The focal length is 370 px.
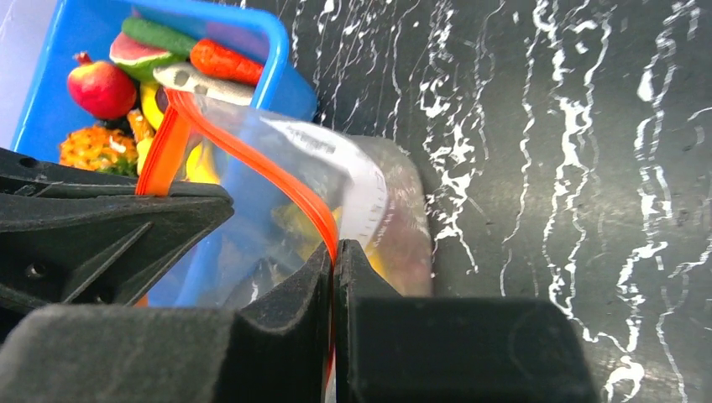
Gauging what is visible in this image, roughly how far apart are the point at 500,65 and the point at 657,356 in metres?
0.286

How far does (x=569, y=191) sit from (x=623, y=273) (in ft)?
0.260

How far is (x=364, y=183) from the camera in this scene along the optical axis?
0.526ft

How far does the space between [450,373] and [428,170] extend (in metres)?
0.358

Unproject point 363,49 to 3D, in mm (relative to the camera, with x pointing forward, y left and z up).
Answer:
(423, -9, 182)

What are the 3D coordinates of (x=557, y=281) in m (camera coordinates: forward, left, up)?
(0.320, -0.178, -0.068)

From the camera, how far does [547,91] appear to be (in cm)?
33.9

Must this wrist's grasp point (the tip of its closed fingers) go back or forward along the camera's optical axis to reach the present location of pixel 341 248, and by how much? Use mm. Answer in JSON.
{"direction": "back", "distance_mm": 19}

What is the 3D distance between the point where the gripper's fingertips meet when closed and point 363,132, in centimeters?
28.2

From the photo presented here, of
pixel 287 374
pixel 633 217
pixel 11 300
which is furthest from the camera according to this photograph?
pixel 633 217

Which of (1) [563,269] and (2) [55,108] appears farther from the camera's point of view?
(2) [55,108]

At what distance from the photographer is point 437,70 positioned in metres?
0.384

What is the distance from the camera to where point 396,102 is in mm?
400

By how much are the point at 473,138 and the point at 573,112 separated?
0.090 metres

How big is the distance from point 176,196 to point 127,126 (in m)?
0.441

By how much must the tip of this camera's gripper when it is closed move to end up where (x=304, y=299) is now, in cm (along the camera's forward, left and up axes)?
(-6.2, 0.4, -0.5)

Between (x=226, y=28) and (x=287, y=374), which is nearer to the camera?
(x=287, y=374)

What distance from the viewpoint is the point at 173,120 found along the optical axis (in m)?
0.144

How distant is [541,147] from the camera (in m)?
0.336

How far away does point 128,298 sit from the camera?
0.569 ft

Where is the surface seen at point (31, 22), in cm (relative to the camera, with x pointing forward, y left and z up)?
(54.1, 48.7, 27.4)

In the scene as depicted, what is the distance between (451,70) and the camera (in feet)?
1.239

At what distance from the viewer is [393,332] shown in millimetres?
33

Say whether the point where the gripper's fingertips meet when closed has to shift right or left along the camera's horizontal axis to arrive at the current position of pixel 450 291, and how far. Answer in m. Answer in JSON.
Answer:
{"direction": "right", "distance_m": 0.101}

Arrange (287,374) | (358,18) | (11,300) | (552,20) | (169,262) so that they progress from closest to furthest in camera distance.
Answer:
(287,374), (11,300), (169,262), (552,20), (358,18)

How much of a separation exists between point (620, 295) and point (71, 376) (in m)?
0.369

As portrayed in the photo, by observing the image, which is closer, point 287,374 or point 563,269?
point 287,374
